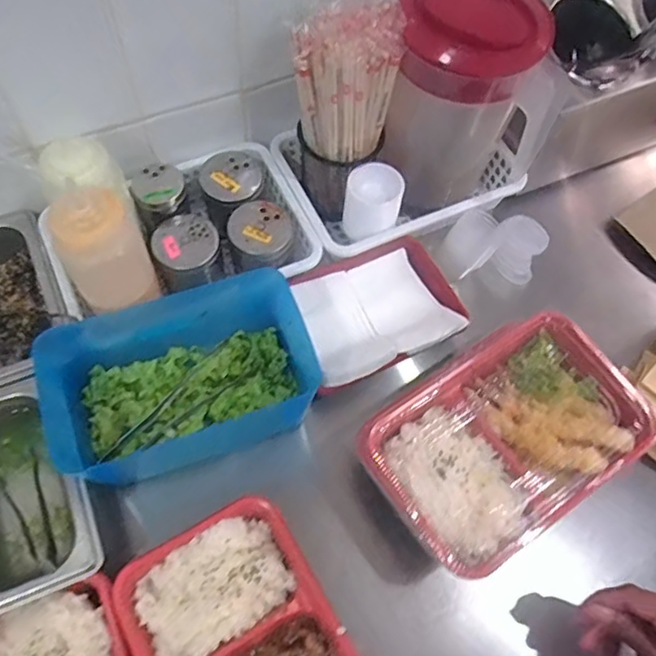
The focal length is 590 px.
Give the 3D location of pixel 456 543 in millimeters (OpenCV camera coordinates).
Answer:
(96, 161, 445)

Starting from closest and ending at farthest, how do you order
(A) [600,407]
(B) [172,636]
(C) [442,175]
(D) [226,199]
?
(B) [172,636]
(A) [600,407]
(D) [226,199]
(C) [442,175]

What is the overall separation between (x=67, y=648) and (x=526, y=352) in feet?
1.440

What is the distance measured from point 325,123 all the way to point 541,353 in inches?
11.28

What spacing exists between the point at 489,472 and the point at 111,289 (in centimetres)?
35.1

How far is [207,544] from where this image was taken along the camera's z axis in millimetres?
476

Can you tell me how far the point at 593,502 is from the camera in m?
0.558

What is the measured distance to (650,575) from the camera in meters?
0.543

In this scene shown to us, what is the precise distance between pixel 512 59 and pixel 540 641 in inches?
19.46

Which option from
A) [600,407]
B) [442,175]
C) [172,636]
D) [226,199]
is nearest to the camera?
[172,636]

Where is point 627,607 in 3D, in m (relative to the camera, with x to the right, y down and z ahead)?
(0.214, 0.200, 0.426)

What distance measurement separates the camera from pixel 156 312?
533 mm

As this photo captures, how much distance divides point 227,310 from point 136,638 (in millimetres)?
276

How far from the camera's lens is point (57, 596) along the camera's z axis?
45.5 cm

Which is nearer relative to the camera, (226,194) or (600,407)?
(600,407)

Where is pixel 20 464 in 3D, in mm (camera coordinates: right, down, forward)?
(-266, 118, 515)

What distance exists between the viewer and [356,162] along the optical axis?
1.962 feet

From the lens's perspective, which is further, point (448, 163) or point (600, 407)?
point (448, 163)

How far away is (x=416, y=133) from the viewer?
24.13 inches

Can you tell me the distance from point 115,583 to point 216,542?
8.1 centimetres

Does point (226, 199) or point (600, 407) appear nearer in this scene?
point (600, 407)

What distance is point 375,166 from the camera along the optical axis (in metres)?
0.599

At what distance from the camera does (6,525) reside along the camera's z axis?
0.494 m
